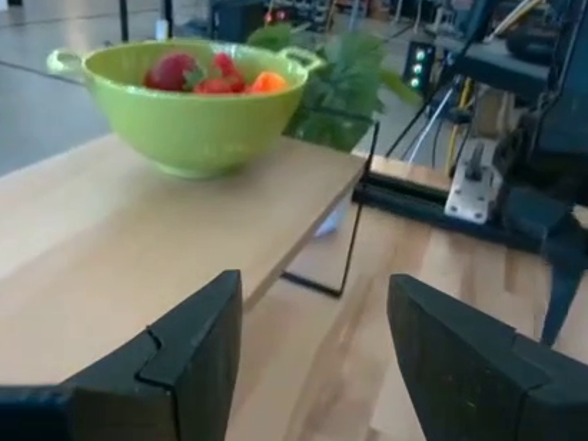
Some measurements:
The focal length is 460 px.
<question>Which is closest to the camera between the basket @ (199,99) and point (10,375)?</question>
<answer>point (10,375)</answer>
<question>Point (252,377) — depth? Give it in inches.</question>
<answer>around 14.3 inches</answer>
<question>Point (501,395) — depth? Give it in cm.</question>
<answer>around 6.4 centimeters</answer>
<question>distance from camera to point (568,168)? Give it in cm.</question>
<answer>around 52.3 centimeters</answer>
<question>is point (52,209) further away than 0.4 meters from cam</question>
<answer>no</answer>
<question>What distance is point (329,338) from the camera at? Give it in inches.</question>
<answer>around 16.1 inches</answer>
